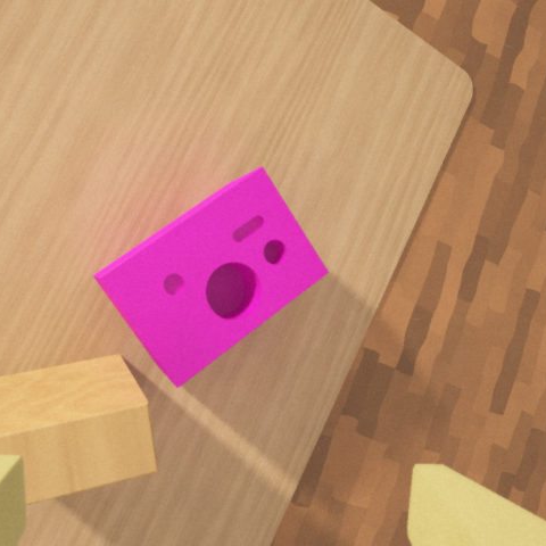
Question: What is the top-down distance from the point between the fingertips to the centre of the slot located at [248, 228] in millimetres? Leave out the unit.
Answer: 88

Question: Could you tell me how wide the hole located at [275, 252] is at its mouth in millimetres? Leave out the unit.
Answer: 13

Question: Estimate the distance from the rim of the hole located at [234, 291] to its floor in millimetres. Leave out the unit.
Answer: 28

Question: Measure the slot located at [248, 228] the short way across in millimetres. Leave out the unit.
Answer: 7

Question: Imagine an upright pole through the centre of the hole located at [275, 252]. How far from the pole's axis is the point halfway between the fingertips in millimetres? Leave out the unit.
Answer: 92

